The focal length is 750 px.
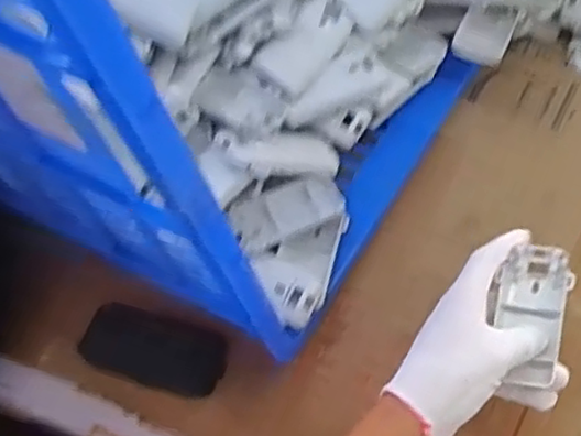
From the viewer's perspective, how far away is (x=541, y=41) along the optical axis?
27.36 inches

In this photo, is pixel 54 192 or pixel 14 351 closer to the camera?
pixel 54 192

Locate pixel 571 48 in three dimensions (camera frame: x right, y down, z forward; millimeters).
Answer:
(262, -159, 674)

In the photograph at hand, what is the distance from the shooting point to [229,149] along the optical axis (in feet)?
1.870

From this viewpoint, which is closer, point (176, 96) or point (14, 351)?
point (176, 96)

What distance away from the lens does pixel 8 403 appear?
0.608m

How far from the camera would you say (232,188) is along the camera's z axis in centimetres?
58.5

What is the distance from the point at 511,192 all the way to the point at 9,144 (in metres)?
0.376

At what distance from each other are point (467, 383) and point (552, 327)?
83mm

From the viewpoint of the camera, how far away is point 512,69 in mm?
686

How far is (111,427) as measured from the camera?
1.962 ft

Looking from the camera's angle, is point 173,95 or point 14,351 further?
point 14,351

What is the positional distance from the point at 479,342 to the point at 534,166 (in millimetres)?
248

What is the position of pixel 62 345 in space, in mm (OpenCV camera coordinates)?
(-173, 101, 629)

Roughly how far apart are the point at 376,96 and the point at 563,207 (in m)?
0.182

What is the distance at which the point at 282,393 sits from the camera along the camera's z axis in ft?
1.904

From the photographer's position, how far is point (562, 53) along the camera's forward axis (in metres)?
0.684

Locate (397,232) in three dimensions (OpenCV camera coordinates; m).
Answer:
(0.090, 0.013, 0.616)

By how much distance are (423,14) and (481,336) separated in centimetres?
33.7

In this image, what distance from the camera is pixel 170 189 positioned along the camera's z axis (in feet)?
1.248

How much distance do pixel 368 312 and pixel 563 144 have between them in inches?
9.13
